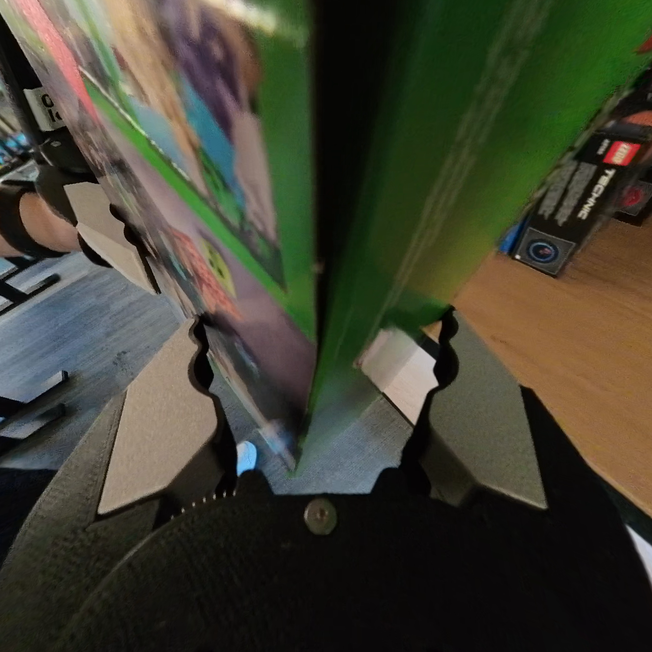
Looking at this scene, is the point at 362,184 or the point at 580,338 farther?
the point at 580,338

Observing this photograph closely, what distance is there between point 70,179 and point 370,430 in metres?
0.98

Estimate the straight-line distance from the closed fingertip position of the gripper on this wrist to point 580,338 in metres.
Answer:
0.39

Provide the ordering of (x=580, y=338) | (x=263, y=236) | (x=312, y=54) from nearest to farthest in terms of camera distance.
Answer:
(x=312, y=54) < (x=263, y=236) < (x=580, y=338)

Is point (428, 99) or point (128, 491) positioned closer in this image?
point (428, 99)

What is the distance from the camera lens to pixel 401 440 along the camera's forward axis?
937 mm

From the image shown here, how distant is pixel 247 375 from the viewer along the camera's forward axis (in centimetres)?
12.0

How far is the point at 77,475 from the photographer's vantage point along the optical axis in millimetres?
61

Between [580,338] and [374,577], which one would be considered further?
[580,338]

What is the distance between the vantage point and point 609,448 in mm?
288

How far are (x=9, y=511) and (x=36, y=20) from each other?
33.6 cm

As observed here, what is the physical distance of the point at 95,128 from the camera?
0.309 ft

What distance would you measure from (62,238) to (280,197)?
314 mm

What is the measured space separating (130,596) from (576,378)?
17.32 inches

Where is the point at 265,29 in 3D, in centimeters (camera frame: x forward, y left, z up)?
(2.7, 0.6, 2.9)

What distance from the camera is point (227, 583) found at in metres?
0.04

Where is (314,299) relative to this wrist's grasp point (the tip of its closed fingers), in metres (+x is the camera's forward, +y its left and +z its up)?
(-0.108, 0.000, -0.009)

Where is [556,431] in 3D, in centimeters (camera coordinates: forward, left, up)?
(7.0, -5.9, -2.7)

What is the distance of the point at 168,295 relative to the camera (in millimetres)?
188

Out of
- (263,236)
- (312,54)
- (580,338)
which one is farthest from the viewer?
(580,338)

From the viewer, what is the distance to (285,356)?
72mm

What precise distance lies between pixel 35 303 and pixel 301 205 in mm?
2763

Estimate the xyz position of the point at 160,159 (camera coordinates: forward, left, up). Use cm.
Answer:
(6.5, 3.9, 4.0)

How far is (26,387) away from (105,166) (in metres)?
2.08

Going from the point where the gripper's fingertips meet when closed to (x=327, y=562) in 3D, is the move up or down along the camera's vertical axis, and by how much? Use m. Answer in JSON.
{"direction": "down", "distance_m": 0.052}

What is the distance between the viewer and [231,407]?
115.2 cm

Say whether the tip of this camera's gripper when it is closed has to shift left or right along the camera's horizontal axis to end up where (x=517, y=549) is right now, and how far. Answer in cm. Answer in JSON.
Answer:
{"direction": "right", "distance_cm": 3.6}
